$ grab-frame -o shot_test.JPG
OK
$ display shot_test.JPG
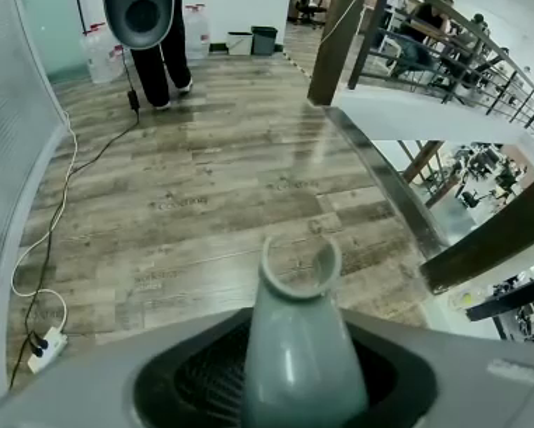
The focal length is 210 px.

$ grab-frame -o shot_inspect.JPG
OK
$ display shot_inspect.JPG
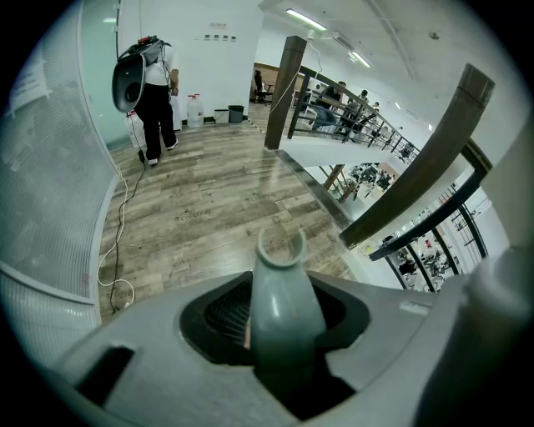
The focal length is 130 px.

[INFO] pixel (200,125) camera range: 1.87 metres
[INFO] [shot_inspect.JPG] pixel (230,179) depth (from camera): 1.15 metres
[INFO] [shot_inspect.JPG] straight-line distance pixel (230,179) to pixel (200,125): 1.71 metres
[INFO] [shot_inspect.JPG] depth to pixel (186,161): 1.22 metres
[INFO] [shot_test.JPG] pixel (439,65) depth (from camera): 1.99 metres
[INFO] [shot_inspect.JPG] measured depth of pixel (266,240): 0.86 metres
